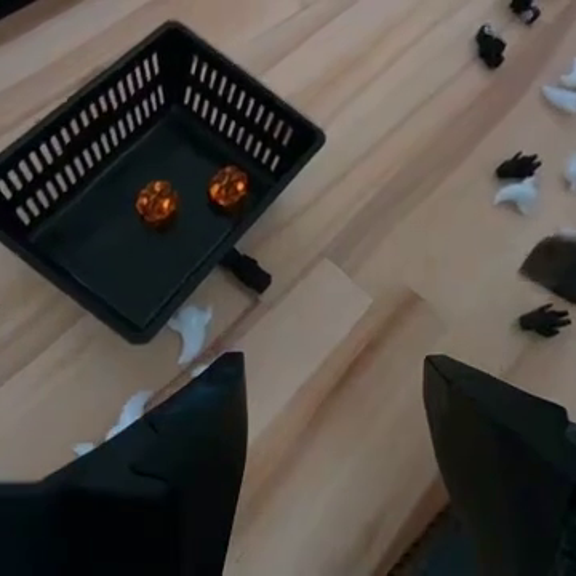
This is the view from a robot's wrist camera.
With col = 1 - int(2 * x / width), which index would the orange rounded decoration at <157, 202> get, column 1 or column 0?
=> Column 1
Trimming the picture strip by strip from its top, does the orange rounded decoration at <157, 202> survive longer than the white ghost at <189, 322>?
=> No
